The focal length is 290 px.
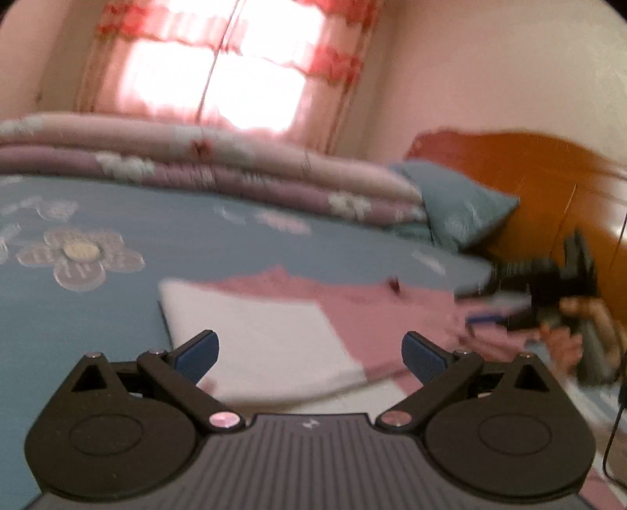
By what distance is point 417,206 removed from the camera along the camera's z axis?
3.539ft

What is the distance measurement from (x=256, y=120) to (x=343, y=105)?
743 mm

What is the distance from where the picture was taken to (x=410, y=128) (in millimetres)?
1862

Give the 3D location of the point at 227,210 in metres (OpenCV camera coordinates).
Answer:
(-0.189, -0.124, 0.650)

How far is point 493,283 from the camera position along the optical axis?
26.1 cm

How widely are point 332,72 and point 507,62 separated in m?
1.441

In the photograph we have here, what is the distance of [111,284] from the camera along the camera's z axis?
0.249 metres

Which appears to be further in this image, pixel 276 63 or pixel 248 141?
pixel 276 63

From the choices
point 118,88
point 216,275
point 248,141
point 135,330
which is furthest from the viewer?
point 118,88

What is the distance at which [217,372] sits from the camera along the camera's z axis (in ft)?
0.586

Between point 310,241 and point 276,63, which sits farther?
point 276,63

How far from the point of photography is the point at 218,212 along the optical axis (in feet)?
2.030

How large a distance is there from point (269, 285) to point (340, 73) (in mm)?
2405

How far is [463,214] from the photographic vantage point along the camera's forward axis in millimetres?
984

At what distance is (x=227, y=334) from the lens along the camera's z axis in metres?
0.223

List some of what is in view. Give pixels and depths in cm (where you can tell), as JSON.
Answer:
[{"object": "white panel", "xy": [258, 334], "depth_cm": 24.1}, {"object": "window", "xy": [219, 67]}, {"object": "rolled pink-and-mauve floral quilt", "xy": [203, 168], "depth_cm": 76.2}, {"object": "orange wooden headboard", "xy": [540, 184], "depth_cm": 87.9}, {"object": "teal pillow", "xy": [458, 208], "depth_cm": 99.9}]

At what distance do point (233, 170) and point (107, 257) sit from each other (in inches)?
22.42

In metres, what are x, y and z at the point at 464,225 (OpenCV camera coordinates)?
(0.575, -0.145, 0.975)
